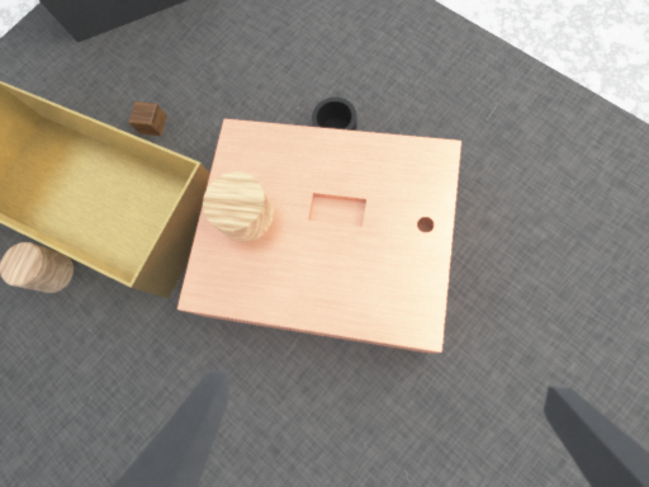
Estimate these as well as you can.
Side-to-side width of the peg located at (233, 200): 5cm
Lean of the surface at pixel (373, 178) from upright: 90 degrees
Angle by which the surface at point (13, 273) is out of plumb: 90 degrees
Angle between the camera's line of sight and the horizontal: 74 degrees
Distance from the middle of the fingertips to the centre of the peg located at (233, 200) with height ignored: 16cm
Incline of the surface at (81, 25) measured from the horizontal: 90 degrees
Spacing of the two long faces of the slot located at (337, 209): 2cm
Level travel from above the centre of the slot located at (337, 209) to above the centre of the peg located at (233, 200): 8cm
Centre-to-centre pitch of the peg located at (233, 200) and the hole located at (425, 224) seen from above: 14cm
